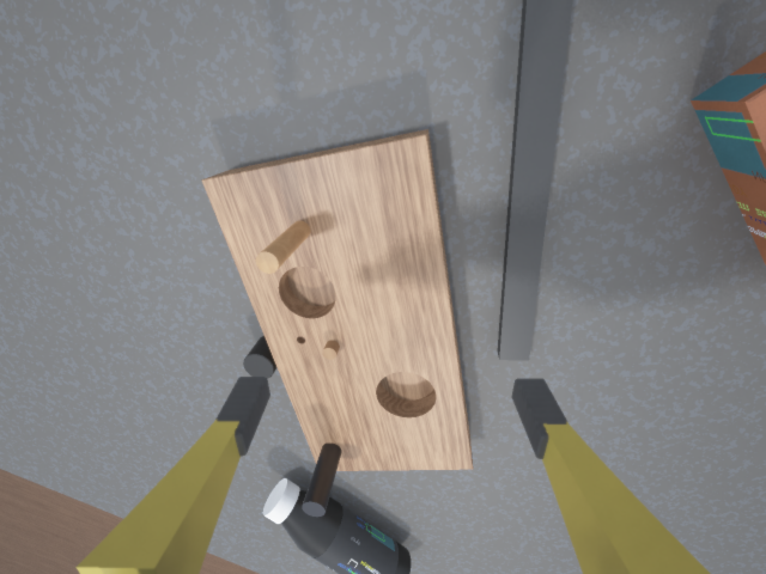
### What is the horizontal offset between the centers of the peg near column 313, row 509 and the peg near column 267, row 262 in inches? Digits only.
6.4

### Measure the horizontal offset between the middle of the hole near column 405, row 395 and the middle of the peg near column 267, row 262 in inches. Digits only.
4.7

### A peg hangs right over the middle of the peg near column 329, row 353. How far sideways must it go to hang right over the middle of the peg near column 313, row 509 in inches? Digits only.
3.6

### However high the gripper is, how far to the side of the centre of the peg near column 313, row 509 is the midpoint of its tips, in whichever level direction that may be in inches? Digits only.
5.5

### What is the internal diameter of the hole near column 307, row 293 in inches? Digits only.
1.3

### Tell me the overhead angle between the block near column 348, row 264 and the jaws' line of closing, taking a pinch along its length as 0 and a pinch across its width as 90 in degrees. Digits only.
79

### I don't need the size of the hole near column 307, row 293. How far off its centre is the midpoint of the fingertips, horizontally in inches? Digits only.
2.2

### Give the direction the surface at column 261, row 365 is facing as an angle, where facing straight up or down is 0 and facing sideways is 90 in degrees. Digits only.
1

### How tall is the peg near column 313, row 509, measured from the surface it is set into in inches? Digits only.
1.7

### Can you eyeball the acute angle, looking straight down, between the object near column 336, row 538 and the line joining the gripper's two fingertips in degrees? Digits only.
42

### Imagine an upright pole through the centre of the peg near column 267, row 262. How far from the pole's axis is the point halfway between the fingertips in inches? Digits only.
2.5

